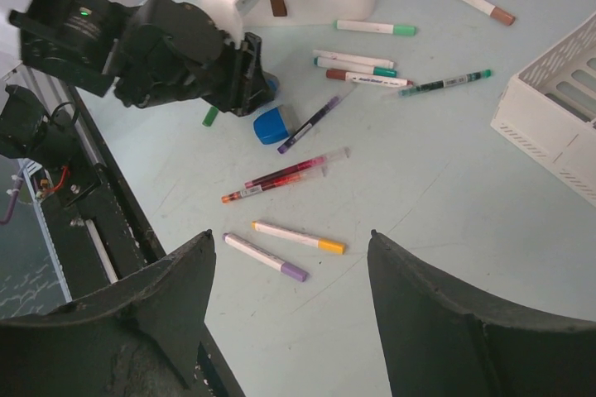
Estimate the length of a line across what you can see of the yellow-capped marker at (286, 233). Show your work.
Physical size ≈ 12.2 cm
Edge pixels: (251, 224), (344, 249)
Apparent size = √((344 − 251)² + (249 − 224)²) = 96 px
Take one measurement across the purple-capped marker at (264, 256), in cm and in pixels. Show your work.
Physical size ≈ 12.2 cm
Edge pixels: (222, 235), (306, 278)
Apparent size = √((306 − 222)² + (278 − 235)²) = 94 px
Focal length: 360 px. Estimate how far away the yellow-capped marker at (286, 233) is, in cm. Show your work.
Depth = focal length × physical size / apparent size = 360 × 12.2 / 96 = 45.8 cm
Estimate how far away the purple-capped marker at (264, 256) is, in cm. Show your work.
Depth = focal length × physical size / apparent size = 360 × 12.2 / 94 = 46.7 cm
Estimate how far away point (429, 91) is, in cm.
47.2
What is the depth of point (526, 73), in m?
0.362
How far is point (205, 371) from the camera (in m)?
0.417
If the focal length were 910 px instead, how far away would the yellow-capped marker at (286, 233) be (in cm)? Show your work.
Depth = focal length × physical size / apparent size = 910 × 12.2 / 96 = 115.6 cm
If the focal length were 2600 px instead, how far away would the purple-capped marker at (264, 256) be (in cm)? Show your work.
Depth = focal length × physical size / apparent size = 2600 × 12.2 / 94 = 337.4 cm
